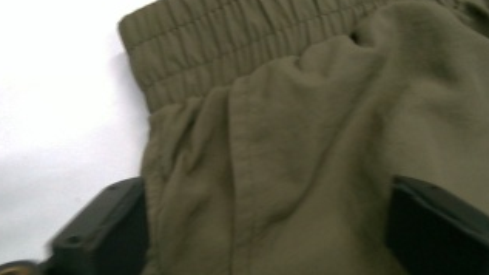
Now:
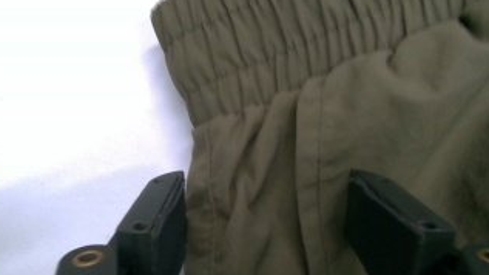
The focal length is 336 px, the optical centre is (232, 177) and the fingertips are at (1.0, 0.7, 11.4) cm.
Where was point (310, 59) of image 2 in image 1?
[239, 62]
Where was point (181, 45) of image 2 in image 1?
[140, 50]
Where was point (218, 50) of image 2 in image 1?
[168, 54]
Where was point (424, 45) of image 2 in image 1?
[323, 52]
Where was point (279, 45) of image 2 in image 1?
[215, 51]
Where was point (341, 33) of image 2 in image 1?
[261, 43]
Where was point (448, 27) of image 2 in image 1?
[341, 39]
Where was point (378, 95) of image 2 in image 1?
[288, 88]
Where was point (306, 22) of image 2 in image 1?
[235, 34]
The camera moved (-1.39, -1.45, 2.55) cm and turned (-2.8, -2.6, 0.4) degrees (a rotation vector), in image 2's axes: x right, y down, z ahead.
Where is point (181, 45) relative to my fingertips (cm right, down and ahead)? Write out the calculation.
Same point in image 1: (140, 50)
Lens distortion: small
Without the rotation = (140, 50) rotated by (2.8, 2.6, -0.4) degrees = (154, 33)
Disparity in x = 154 - 181 = -27 px
Pixels from centre = 154 - 232 = -78 px
Depth = (focal length · move right - pixels from centre · move ahead) / disparity = (336 · (-1.39) - (-78) · 2.55) / (-27) = (-467.04 - (-198.9)) / (-27) = -268.14 / (-27) = 9.9 cm
Right of the camera = (x - centre x) · depth / focal length = (181 - 232) · 9.9 / 336 = -1.5 cm
Down from the camera = (y - centre y) · depth / focal length = (45 - 177) · 9.9 / 336 = -3.9 cm
From the fingertips = (right, down, depth) - fingertips = (-1.5, -3.9, 9.9) - (1.0, 0.7, 11.4) = (-2.5, -4.6, -1.5) cm
If I closed now, would that point be between the fingertips? no
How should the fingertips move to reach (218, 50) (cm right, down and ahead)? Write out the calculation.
Same point in image 1: (168, 54)
Lens distortion: small
Without the rotation = (168, 54) rotated by (2.8, 2.6, -0.4) degrees = (182, 36)
Disparity in x = 182 - 218 = -36 px
Pixels from centre = 182 - 232 = -50 px
Depth = (focal length · move right - pixels from centre · move ahead) / disparity = (336 · (-1.39) - (-50) · 2.55) / (-36) = (-467.04 - (-127.5)) / (-36) = -339.54 / (-36) = 9.4 cm
Right of the camera = (x - centre x) · depth / focal length = (218 - 232) · 9.4 / 336 = -0.4 cm
Down from the camera = (y - centre y) · depth / focal length = (50 - 177) · 9.4 / 336 = -3.6 cm
From the fingertips = (right, down, depth) - fingertips = (-0.4, -3.6, 9.4) - (1.0, 0.7, 11.4) = (-1.4, -4.3, -2.0) cm
If I closed now, would that point be between the fingertips? no
